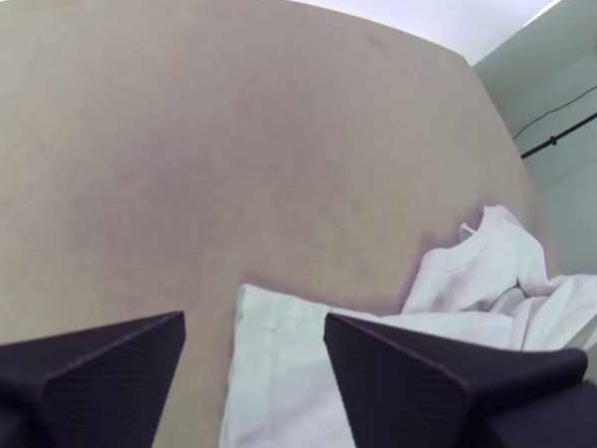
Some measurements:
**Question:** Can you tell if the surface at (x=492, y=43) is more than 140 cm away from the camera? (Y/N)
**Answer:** N.

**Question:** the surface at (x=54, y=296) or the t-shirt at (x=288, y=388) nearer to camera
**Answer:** I'd say the surface at (x=54, y=296).

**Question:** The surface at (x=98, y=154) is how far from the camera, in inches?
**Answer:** Depth: 5.5 in.

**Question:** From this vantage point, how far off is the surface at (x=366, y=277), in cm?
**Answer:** I'd say 20.4 cm.

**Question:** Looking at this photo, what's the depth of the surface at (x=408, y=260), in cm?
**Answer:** About 23.2 cm.

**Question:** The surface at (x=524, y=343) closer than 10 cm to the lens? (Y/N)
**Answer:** N.

